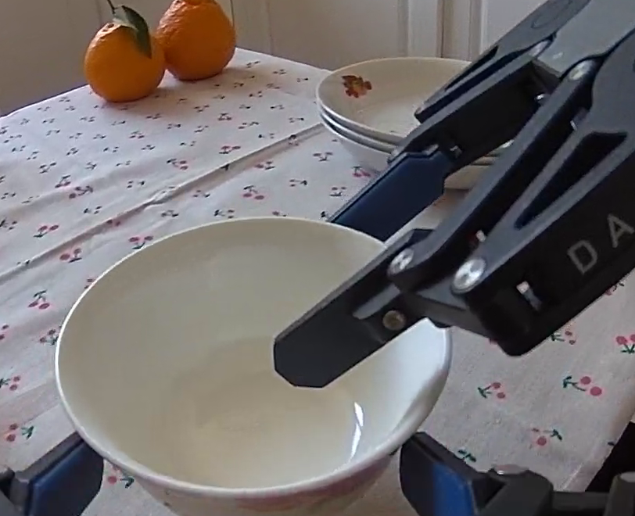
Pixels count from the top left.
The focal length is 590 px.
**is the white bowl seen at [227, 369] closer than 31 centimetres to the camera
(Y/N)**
Y.

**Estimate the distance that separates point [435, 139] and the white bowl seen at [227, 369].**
Around 100 millimetres.

